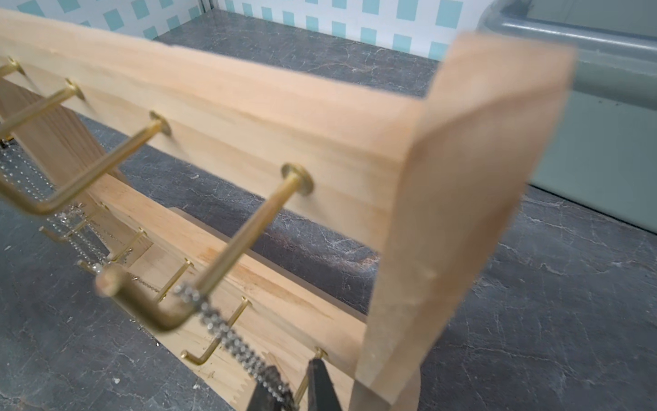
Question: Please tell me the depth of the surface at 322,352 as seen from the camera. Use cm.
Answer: Roughly 12.2 centimetres.

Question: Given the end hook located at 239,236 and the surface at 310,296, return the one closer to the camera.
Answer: The end hook located at 239,236.

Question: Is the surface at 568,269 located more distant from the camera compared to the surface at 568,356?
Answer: Yes.

